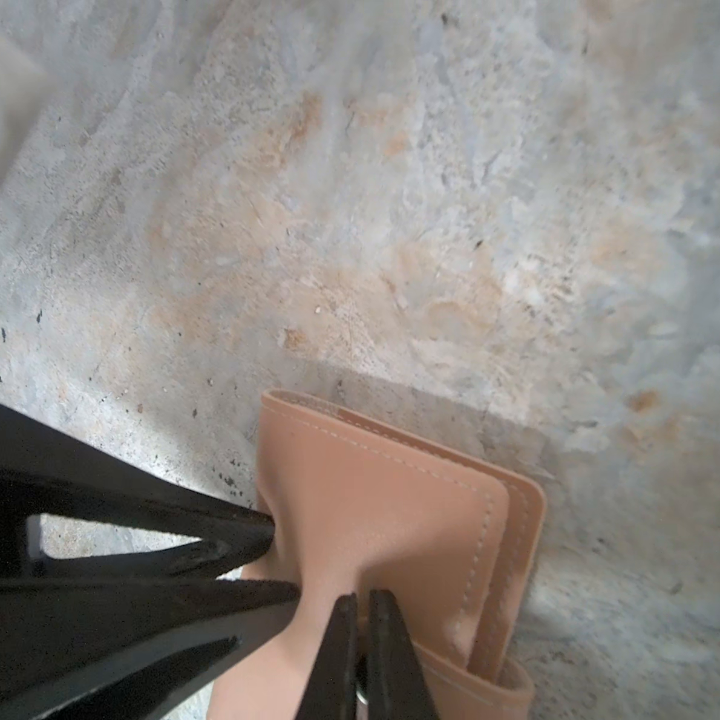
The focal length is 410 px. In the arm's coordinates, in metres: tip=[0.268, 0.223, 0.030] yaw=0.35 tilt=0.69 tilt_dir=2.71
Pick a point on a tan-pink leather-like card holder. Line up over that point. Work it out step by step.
Tan-pink leather-like card holder: pixel (397, 514)
Where the gripper would land: (368, 611)
Error right in the picture ≈ 0.003 m
Error up in the picture ≈ 0.019 m
Picture right, in the arm's axes = (cos(yaw), sin(yaw)) = (cos(0.35), sin(0.35)) = (0.939, 0.343)
Picture up, in the arm's axes = (-sin(yaw), cos(yaw)) = (-0.343, 0.939)
Move = error right × picture right + error up × picture up = 0.003 × (0.939, 0.343) + 0.019 × (-0.343, 0.939) = (-0.004, 0.019) m
Goal = tip + move = (0.268, 0.223) + (-0.004, 0.019) = (0.264, 0.242) m
Distance to move = √((-0.004)² + 0.019²) = 0.019 m
Lined up before the move (within 0.02 m)? 0.019 < 0.02, so yes
